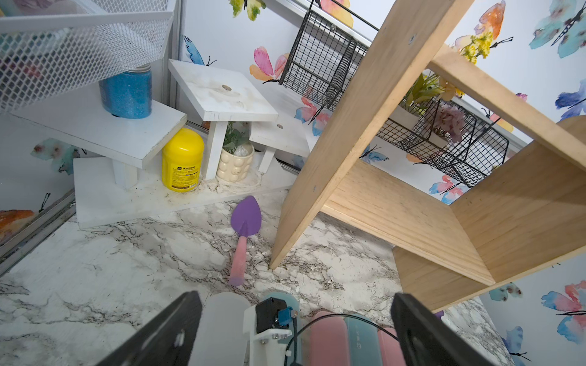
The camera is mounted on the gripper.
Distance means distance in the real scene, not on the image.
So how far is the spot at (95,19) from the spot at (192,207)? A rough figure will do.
Measured point to point, the spot at (95,19) and the spot at (192,207) are 349 mm apart.
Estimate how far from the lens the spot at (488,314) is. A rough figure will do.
The camera sees the spot at (488,314) at a depth of 702 mm.
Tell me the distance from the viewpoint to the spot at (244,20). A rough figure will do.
From where the picture was taken, the spot at (244,20) is about 500 mm away.
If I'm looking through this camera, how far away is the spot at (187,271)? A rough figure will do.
Seen from the camera, the spot at (187,271) lies at a depth of 369 mm.
